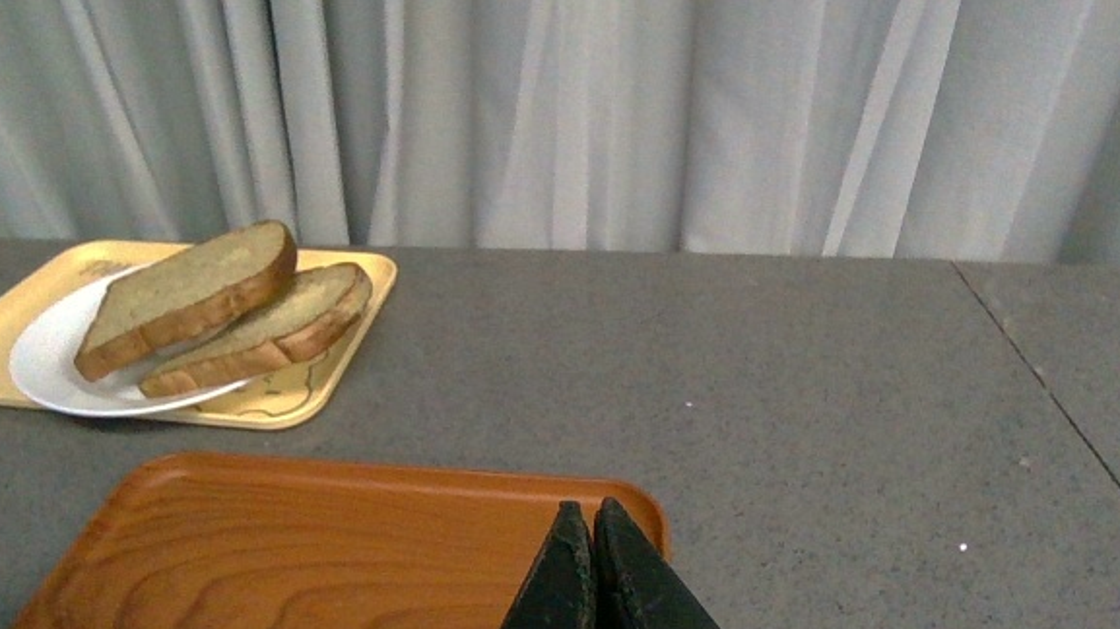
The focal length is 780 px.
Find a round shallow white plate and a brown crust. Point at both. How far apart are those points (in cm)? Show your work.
Round shallow white plate: at (43, 369), depth ≈ 52.9 cm
Brown crust: at (259, 290), depth ≈ 48.4 cm
Offset in the image plane ≈ 17.3 cm
Depth offset = 52.9 - 48.4 = 4.5 cm
Total distance = sqrt(offset in the image plane^2 + depth offset^2) = sqrt(17.3^2 + 4.5^2) = 17.9 cm
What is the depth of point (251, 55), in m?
0.609
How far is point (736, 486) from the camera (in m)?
0.441
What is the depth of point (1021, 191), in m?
0.603
